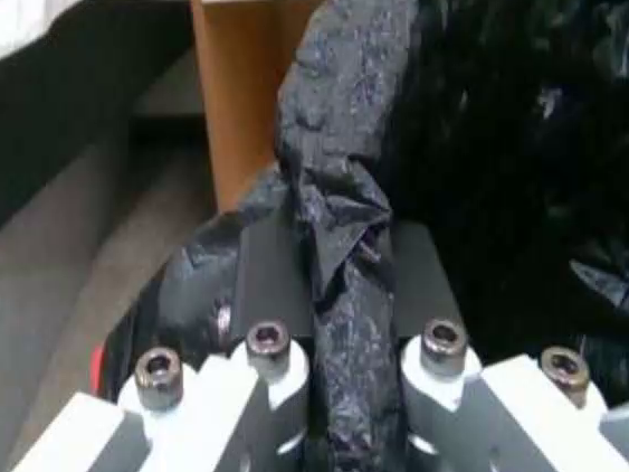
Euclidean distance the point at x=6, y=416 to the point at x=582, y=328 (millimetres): 521
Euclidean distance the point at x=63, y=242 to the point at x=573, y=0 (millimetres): 633
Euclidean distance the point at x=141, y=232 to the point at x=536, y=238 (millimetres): 712
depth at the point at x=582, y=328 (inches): 9
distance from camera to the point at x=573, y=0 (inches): 7
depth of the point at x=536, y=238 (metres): 0.21
